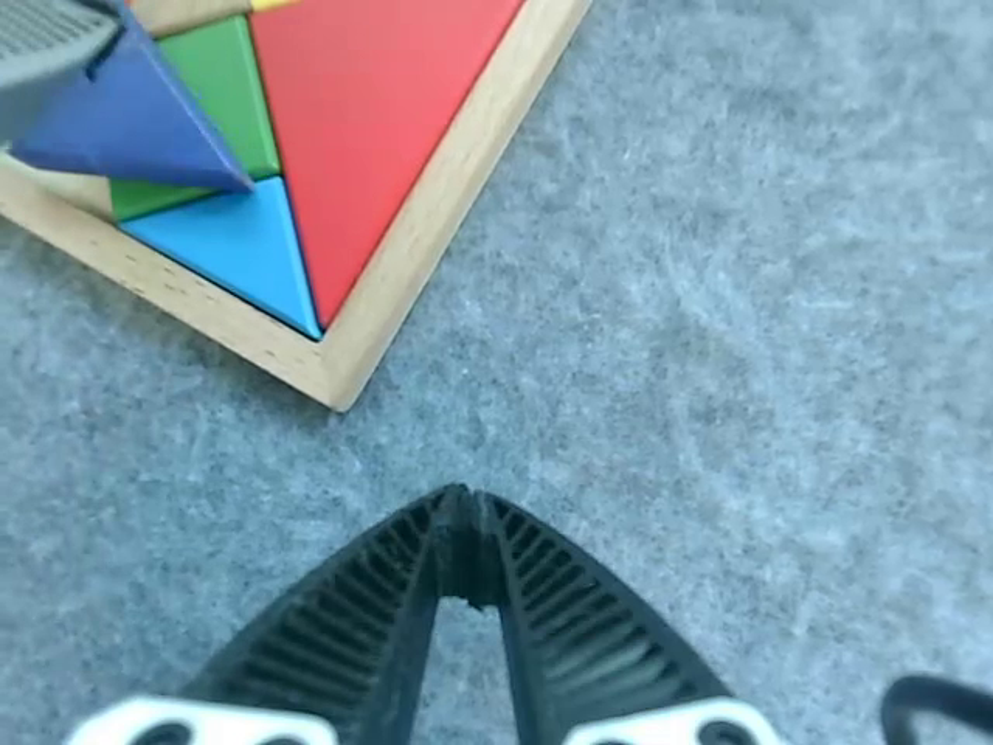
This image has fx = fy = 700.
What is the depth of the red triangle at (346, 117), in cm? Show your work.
Actual size: about 3.9 cm
Edge pixels: (260, 66), (424, 164)
Size in pixels = sqrt((424 - 260)^2 + (164 - 66)^2) = 191 px
Depth = focal length * actual size / size in pixels = 700 * 3.9 / 191 = 14.3 cm
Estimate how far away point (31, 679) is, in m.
0.14
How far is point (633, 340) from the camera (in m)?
0.14
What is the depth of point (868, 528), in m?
0.13
